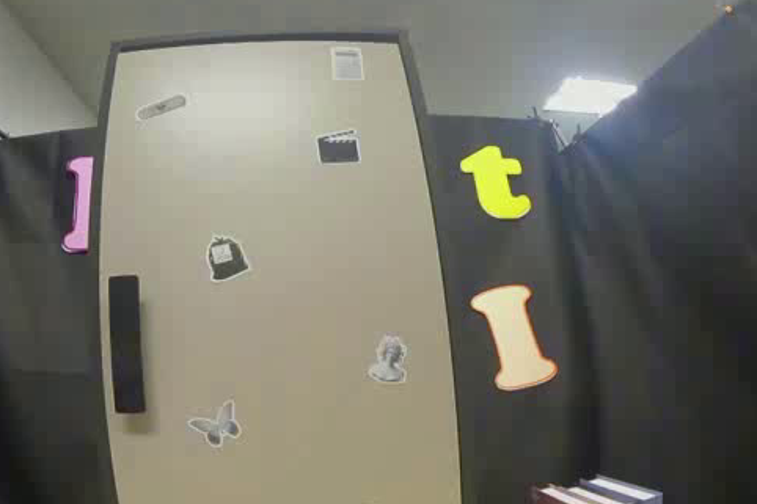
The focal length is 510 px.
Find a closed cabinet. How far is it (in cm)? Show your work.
Location: (281, 357)
Endpoints: (108, 353), (446, 328)
Apparent size = √((446 - 108)² + (353 - 328)²) = 339 px
True size ≈ 33.6 cm
Distance = focal length × true size / apparent size = 510 × 33.6 / 339 = 50.5 cm
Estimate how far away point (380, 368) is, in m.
0.50
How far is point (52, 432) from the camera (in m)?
1.18
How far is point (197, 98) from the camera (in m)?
0.53
